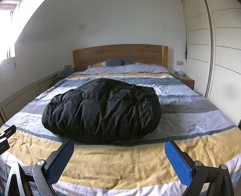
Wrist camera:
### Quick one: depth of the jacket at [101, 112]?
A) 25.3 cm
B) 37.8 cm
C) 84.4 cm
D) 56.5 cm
B

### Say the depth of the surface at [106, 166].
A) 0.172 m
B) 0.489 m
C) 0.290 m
C

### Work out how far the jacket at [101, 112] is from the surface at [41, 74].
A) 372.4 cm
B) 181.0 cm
B

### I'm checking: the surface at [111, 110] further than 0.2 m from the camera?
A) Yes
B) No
A

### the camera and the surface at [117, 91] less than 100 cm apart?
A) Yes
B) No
A

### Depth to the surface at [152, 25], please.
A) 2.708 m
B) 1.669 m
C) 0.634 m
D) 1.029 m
B

